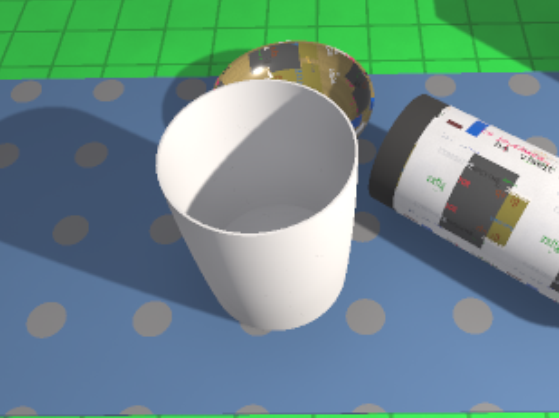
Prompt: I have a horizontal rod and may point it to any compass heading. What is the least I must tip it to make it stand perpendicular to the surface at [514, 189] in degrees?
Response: 66°

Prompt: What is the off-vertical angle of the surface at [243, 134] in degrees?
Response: 2°

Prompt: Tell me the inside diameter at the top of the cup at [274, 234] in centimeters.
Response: 7.7 centimeters

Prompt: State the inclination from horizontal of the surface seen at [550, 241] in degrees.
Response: 49°

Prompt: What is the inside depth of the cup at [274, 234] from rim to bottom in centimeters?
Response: 8.7 centimeters

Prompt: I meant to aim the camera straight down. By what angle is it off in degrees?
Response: 35°

